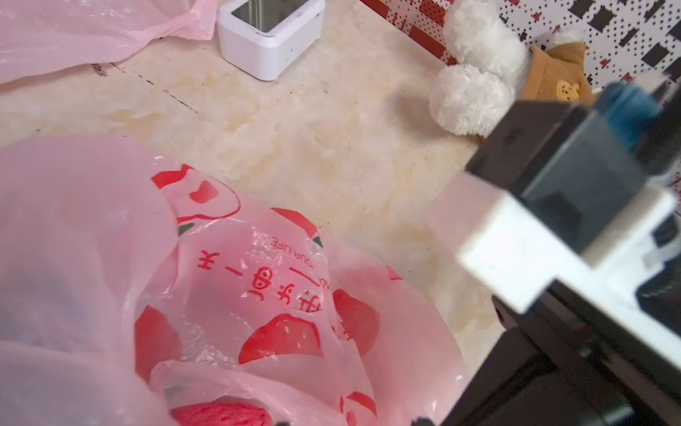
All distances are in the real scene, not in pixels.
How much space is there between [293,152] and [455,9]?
249mm

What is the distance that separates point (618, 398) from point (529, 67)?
0.42 meters

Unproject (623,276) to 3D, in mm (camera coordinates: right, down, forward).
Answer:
(76, 16, 89)

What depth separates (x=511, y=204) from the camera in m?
0.08

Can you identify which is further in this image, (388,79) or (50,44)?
(388,79)

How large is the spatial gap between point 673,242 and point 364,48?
19.04 inches

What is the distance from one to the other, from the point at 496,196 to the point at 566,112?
0.075ft

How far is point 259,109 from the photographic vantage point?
15.57 inches

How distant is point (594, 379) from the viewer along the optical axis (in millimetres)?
105

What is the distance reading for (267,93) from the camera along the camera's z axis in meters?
0.41

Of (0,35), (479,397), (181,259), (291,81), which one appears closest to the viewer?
(479,397)

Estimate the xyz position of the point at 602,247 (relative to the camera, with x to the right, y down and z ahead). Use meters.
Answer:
(0.064, 0.008, 0.082)

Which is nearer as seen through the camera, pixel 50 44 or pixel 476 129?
pixel 50 44

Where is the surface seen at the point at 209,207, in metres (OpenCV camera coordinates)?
(-0.086, -0.003, 0.229)

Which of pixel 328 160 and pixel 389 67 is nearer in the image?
pixel 328 160

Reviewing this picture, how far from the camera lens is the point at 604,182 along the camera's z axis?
0.259 feet

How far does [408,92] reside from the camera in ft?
1.61

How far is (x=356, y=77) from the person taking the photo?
1.562 feet

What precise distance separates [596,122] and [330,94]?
391 millimetres

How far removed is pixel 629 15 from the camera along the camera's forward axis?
43.7 cm

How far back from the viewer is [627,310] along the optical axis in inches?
3.58

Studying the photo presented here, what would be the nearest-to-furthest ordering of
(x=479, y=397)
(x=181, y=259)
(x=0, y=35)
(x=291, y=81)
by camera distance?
1. (x=479, y=397)
2. (x=181, y=259)
3. (x=0, y=35)
4. (x=291, y=81)

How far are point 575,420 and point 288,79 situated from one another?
16.50 inches
